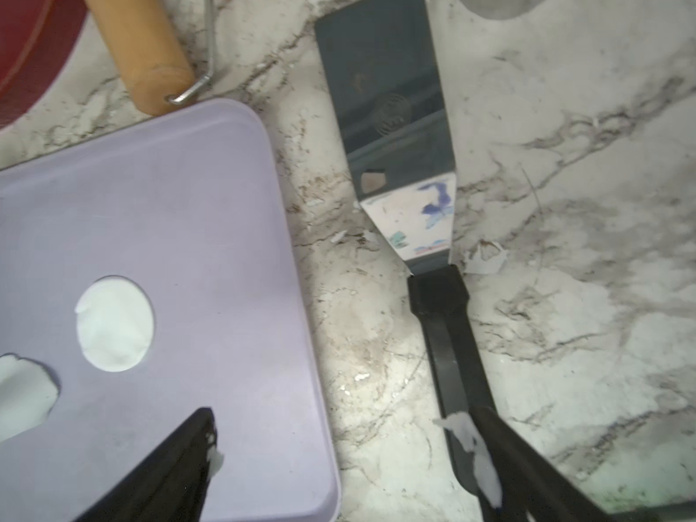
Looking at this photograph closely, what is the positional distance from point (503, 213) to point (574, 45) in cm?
9.2

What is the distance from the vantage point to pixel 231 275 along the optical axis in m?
0.198

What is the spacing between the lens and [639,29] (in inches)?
6.52

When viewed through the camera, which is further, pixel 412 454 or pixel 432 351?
pixel 412 454

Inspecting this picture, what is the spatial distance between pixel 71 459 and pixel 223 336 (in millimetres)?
163

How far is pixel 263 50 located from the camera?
188 millimetres

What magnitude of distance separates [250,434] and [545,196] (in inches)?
9.19

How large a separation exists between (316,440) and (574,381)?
0.526ft

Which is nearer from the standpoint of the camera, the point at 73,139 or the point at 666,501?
the point at 666,501

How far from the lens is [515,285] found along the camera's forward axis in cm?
18.0

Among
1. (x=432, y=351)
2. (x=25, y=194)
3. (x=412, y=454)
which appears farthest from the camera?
(x=25, y=194)

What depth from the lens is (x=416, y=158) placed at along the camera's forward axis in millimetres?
180

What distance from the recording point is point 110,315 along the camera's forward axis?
0.684 feet

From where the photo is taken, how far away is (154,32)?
0.541 ft

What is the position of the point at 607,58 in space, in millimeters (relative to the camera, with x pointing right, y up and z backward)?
(141, 103, -168)

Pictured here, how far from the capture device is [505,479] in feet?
0.262

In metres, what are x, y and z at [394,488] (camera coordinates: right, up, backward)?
(0.029, -0.136, -0.193)

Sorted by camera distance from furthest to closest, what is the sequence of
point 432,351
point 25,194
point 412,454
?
1. point 25,194
2. point 412,454
3. point 432,351

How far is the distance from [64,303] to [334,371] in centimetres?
21.0

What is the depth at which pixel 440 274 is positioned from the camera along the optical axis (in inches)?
6.58

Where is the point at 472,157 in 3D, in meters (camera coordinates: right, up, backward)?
(0.073, 0.057, -0.178)

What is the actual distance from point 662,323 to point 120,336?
341 mm
